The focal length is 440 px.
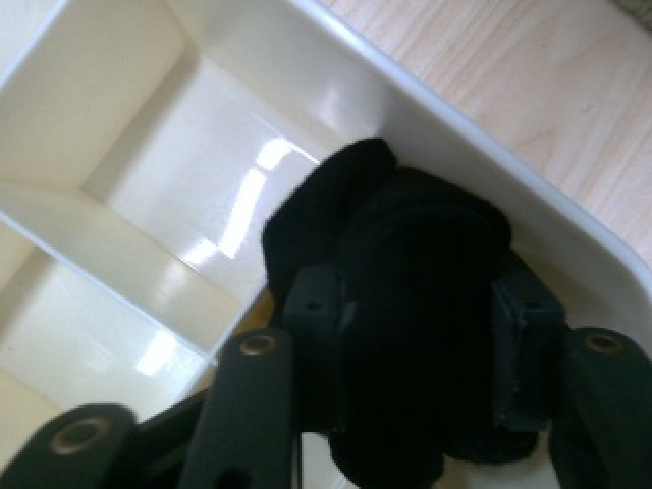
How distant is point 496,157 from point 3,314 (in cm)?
14.6

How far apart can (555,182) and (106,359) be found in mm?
152

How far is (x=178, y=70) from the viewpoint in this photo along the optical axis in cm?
13.3

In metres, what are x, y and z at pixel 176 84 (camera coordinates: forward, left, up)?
(0.134, 0.044, 0.047)

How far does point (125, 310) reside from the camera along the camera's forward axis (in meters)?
0.14

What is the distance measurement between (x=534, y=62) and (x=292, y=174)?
0.284 feet

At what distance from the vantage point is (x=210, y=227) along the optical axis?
0.452 feet

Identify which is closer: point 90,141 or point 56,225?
point 56,225

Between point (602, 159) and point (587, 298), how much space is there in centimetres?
8.3

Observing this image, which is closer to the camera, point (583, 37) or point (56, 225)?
point (56, 225)

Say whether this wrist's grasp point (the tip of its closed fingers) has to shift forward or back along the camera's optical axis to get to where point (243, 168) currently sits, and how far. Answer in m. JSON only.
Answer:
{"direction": "forward", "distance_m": 0.024}

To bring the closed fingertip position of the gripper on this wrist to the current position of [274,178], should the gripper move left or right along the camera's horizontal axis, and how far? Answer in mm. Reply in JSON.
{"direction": "left", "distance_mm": 35}

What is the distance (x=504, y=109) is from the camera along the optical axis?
13.8 centimetres

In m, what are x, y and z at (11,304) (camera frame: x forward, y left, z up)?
(0.138, 0.092, -0.018)

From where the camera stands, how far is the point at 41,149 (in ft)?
0.36

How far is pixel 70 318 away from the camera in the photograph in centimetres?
13.9

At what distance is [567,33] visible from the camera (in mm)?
137

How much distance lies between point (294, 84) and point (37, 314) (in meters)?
0.10

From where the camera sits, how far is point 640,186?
0.457 feet

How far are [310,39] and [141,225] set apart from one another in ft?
0.30

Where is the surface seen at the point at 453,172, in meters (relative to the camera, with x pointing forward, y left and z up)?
(0.072, -0.021, 0.012)

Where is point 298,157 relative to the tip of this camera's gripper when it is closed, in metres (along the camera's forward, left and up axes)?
(0.024, 0.028, 0.034)

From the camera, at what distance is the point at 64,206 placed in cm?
11.6

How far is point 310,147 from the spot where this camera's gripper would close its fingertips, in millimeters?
50

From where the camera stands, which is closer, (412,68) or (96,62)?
(96,62)
